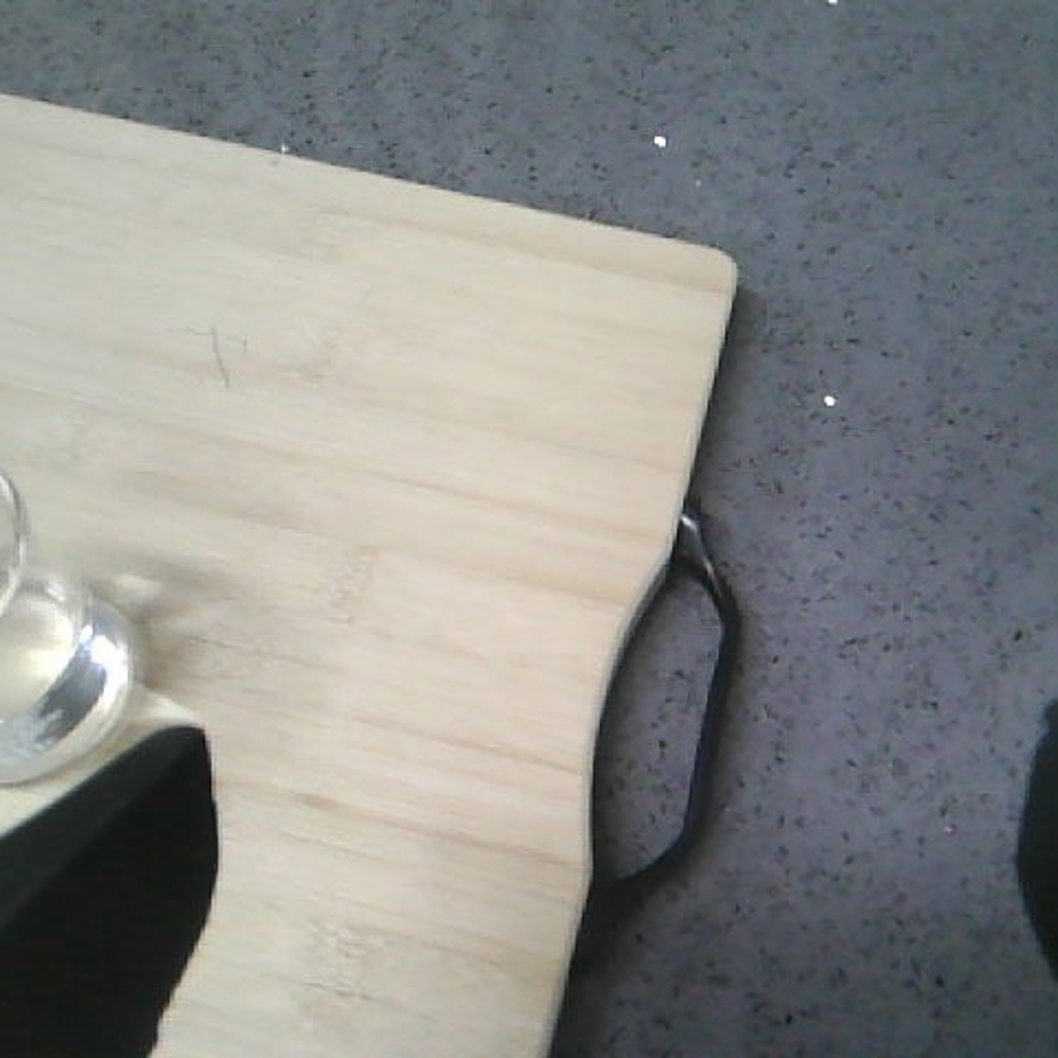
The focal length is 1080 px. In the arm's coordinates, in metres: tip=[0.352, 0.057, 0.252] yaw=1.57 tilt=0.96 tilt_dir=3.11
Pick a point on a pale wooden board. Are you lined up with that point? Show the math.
Pale wooden board: pixel (393, 523)
Spot straight below the gripper: (619, 1013)
Error right in the picture ≈ -0.053 m
Error up in the picture ≈ 0.103 m
Picture right, in the arm's axes = (cos(yaw), sin(yaw)) = (cos(1.57), sin(1.57)) = (0.001, 1.000)
Picture up, in the arm's axes = (-sin(yaw), cos(yaw)) = (-1.000, 0.001)
Move = error right × picture right + error up × picture up = -0.053 × (0.001, 1.000) + 0.103 × (-1.000, 0.001) = (-0.103, -0.053) m
Target = tip + move = (0.352, 0.057) + (-0.103, -0.053) = (0.249, 0.004) m
Distance to move = √((-0.103)² + (-0.053)²) = 0.116 m
Lined up (within 0.02 m)? 0.116 ≥ 0.02, so no
